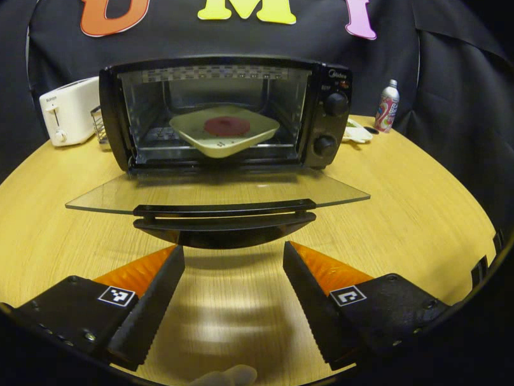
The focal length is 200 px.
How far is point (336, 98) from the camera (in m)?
0.22
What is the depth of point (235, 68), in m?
0.21
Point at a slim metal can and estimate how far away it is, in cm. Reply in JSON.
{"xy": [388, 106], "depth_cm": 43.2}
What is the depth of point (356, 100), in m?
0.67
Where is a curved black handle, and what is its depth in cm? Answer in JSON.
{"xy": [243, 230], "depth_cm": 13.4}
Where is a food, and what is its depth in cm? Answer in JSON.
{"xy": [227, 125], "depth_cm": 29.6}
